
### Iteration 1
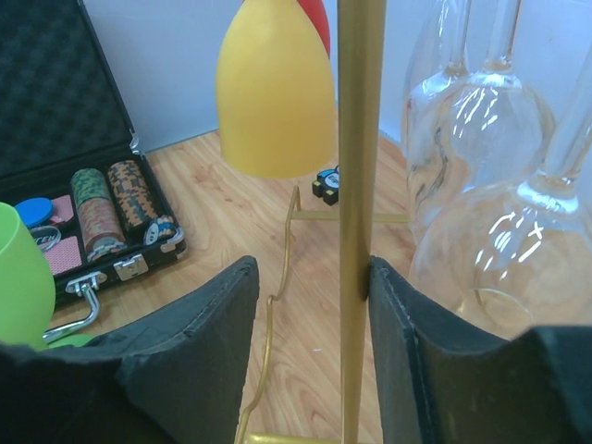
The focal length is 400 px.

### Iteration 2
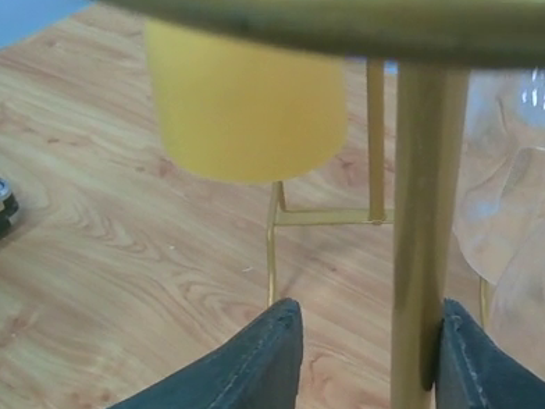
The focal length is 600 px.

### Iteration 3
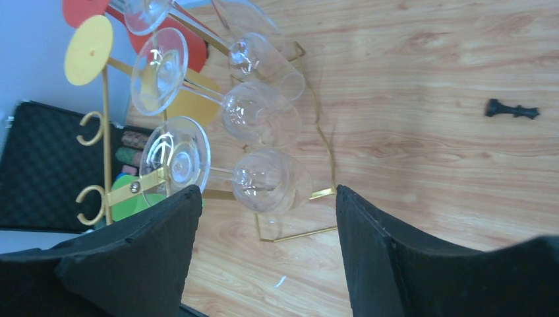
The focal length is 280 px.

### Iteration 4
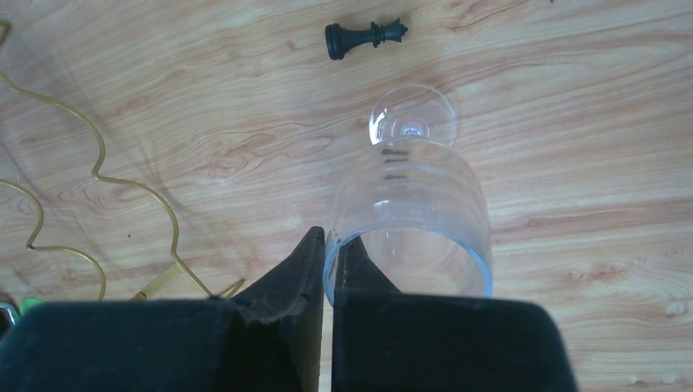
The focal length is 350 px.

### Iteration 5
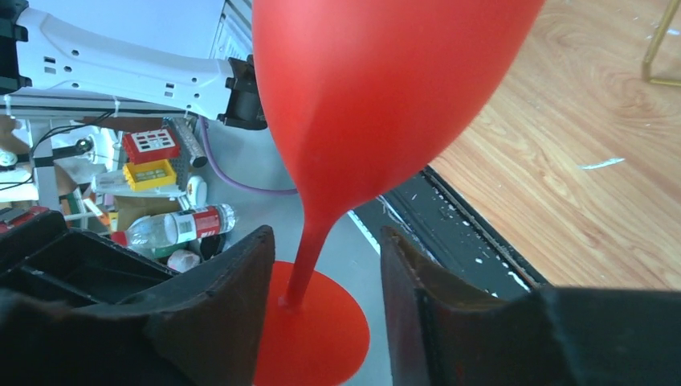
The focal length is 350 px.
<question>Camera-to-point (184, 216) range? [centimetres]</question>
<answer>The depth is 68.0 centimeters.</answer>
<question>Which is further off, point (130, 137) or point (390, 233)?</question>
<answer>Farther: point (130, 137)</answer>
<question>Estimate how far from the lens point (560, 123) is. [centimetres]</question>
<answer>31.3 centimeters.</answer>
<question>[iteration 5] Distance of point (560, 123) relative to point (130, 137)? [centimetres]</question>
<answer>It comes to 77.9 centimeters.</answer>
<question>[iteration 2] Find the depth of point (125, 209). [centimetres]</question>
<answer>Approximately 51.2 centimeters.</answer>
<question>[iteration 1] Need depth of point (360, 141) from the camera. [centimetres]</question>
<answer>Estimated at 10.1 centimeters.</answer>
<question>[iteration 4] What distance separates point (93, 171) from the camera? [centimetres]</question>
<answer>Point (93, 171) sits about 37.2 centimeters away.</answer>
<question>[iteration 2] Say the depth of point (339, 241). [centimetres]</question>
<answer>46.3 centimeters from the camera.</answer>
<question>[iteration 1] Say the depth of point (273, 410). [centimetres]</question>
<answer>The depth is 32.8 centimeters.</answer>
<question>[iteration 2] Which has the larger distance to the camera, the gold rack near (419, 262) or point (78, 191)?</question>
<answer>The more distant is point (78, 191).</answer>
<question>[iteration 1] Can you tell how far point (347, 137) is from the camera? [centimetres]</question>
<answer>Estimated at 10.2 centimeters.</answer>
